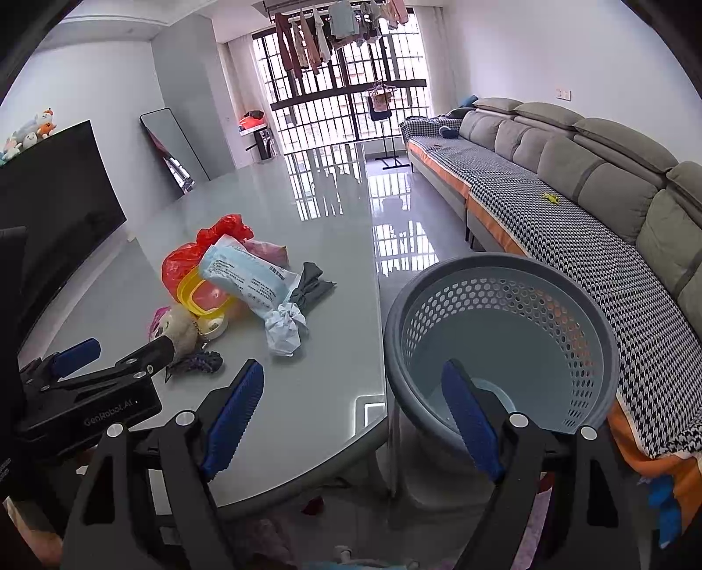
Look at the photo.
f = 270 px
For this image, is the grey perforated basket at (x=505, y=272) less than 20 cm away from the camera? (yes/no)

No.

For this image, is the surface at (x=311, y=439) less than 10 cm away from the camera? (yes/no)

No.

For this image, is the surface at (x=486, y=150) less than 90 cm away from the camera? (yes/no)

No.

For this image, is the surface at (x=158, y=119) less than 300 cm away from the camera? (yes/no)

Yes.

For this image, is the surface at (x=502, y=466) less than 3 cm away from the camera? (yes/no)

No.

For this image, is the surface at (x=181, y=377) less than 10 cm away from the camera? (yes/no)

No.

